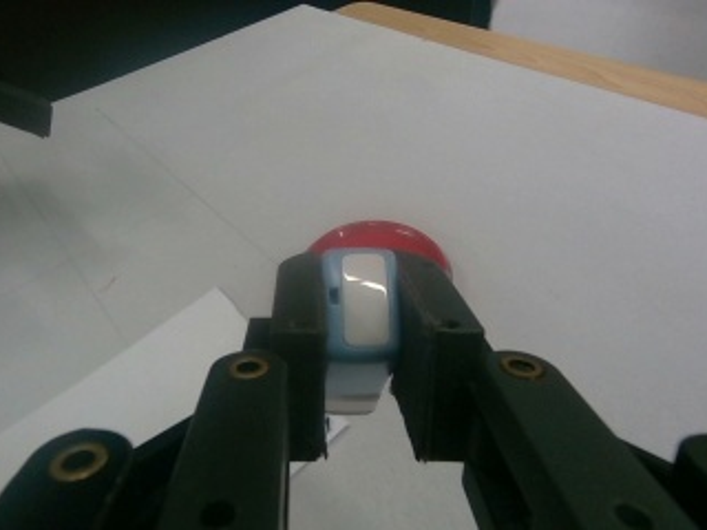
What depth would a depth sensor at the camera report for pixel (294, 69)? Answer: 18.1 inches
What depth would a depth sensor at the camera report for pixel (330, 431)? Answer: 8.0 inches
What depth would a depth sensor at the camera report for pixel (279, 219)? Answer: 12.0 inches
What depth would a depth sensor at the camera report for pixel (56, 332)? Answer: 9.8 inches
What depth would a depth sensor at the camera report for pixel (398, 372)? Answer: 3.6 inches
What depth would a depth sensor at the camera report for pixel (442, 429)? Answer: 3.1 inches
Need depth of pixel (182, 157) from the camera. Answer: 14.3 inches
